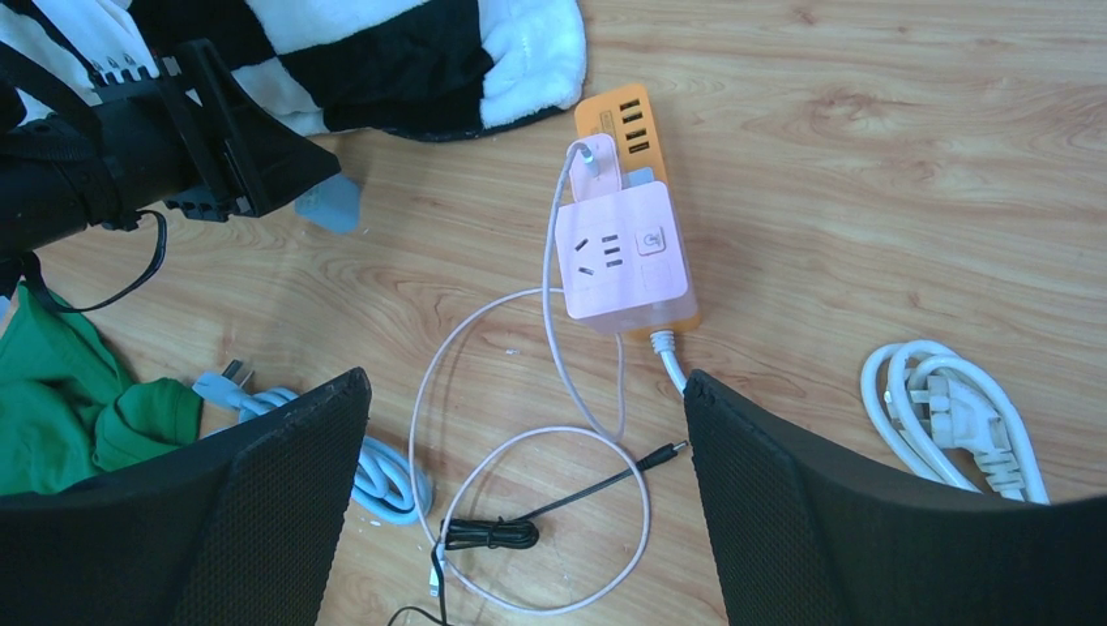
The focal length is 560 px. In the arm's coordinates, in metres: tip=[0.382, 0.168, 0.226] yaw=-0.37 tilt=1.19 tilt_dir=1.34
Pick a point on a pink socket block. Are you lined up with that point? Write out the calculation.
Pink socket block: at (620, 247)
Where the gripper would land if it went straight down: (653, 439)
Offset right in the picture ≈ 0.004 m
Offset up in the picture ≈ 0.084 m
Picture right, in the arm's axes = (cos(yaw), sin(yaw)) = (cos(-0.37), sin(-0.37)) = (0.932, -0.362)
Picture up, in the arm's axes = (-sin(yaw), cos(yaw)) = (0.362, 0.932)
Move = offset right × picture right + offset up × picture up = 0.004 × (0.932, -0.362) + 0.084 × (0.362, 0.932) = (0.034, 0.077) m
New position = tip + move = (0.382, 0.168) + (0.034, 0.077) = (0.416, 0.245) m
Length of the move = √(0.034² + 0.077²) = 0.084 m
Lined up (within 0.02 m)? 0.084 ≥ 0.02, so no
